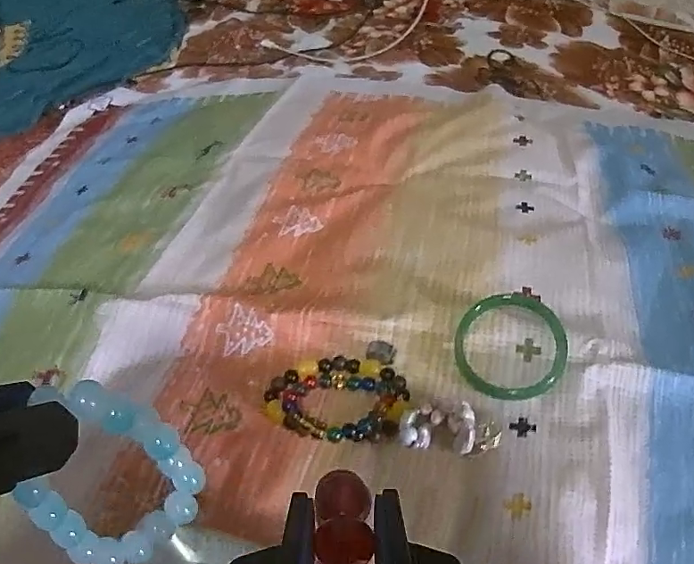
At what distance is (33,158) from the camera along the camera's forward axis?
2.162 feet

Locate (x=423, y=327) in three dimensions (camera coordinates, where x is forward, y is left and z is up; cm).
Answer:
(35.9, -5.0, -3.0)

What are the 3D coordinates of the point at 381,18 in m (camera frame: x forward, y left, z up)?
(0.838, -0.054, 0.441)

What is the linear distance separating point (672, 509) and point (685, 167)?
423mm

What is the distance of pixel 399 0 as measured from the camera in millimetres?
877

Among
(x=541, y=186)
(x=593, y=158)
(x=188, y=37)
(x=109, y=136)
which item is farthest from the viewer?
(x=188, y=37)

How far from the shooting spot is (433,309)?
1.200ft

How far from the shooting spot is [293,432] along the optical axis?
317 millimetres

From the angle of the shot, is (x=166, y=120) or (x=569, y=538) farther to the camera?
(x=166, y=120)

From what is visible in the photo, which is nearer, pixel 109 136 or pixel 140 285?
pixel 140 285

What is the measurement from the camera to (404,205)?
1.561 feet

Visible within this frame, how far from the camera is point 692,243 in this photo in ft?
1.39

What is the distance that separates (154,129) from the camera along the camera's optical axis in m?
0.65

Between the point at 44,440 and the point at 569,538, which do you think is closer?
the point at 44,440

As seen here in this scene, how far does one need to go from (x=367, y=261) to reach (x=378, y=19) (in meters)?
0.59

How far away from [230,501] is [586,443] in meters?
0.21

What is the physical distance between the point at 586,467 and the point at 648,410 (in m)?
0.06

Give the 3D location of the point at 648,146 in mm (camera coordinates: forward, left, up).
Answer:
(554, -342, 170)

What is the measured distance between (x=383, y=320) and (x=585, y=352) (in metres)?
0.14

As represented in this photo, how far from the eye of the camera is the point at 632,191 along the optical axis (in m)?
0.48

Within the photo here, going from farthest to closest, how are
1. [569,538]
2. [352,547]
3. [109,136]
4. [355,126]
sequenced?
1. [109,136]
2. [355,126]
3. [569,538]
4. [352,547]

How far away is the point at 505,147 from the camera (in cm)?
53.5

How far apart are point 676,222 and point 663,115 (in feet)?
0.88
